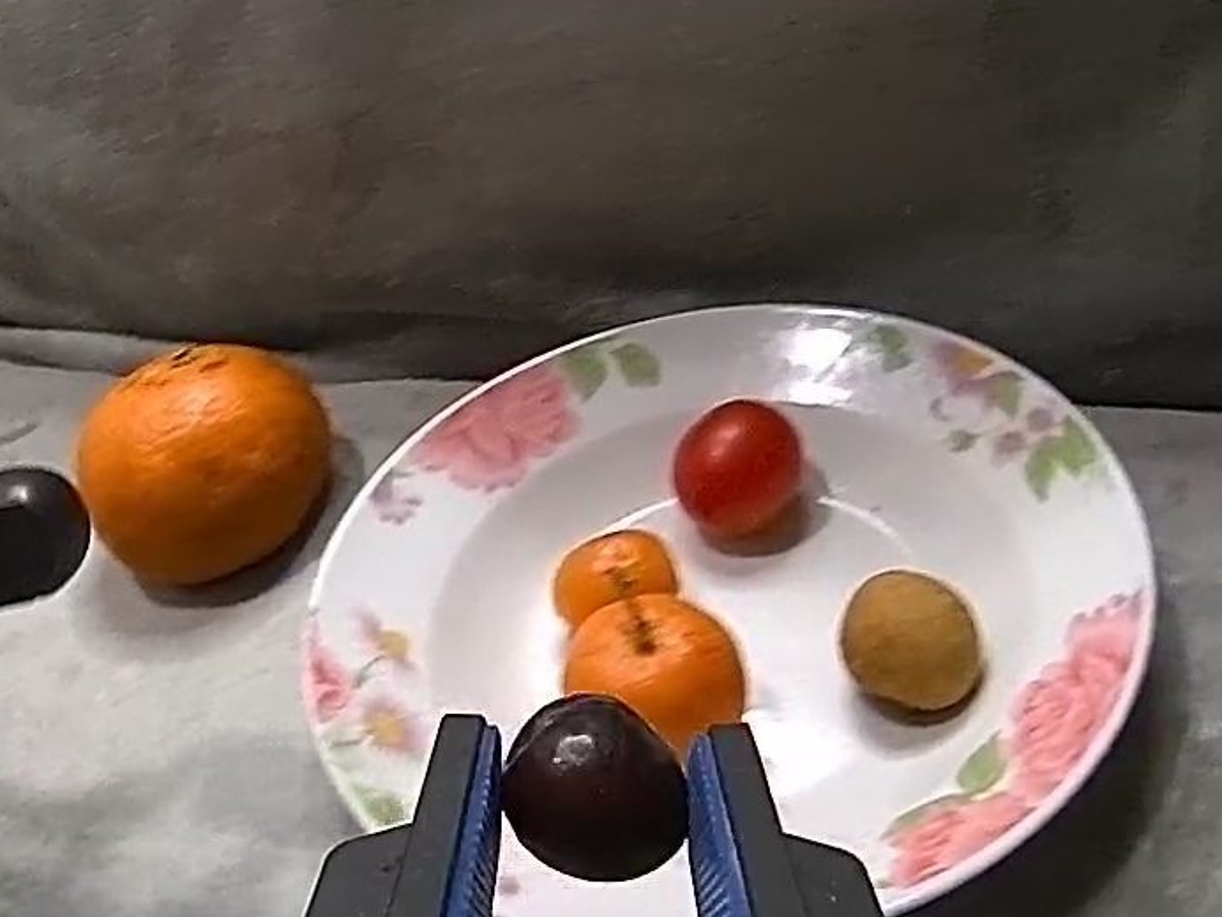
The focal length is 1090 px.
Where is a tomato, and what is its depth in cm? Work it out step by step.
Position in the image: (735, 467)
Opposite edges: (690, 517), (788, 419)
Size in the image = √((788 − 690)² + (517 − 419)²) = 139 px
Physical size ≈ 3.2 cm
Distance = focal length × physical size / size in the image = 1090 × 3.2 / 139 = 25.1 cm
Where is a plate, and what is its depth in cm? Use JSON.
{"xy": [950, 467], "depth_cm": 24.6}
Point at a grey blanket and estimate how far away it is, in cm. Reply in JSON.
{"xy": [1176, 36], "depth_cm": 20.8}
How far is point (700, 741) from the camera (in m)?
0.116
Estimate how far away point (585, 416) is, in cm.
28.4
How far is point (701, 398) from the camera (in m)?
0.283
